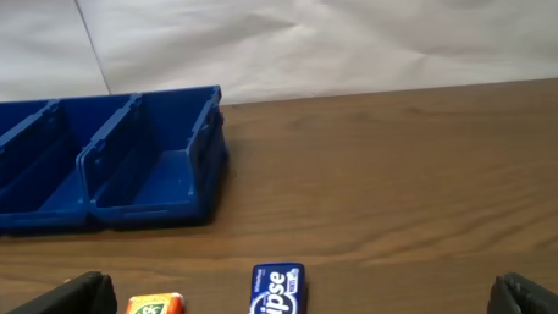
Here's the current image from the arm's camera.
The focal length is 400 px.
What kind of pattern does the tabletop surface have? Brown wood grain
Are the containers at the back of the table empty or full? They look empty
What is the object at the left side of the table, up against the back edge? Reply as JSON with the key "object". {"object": "blue plastic bins"}
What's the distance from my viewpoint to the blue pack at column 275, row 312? 265 millimetres
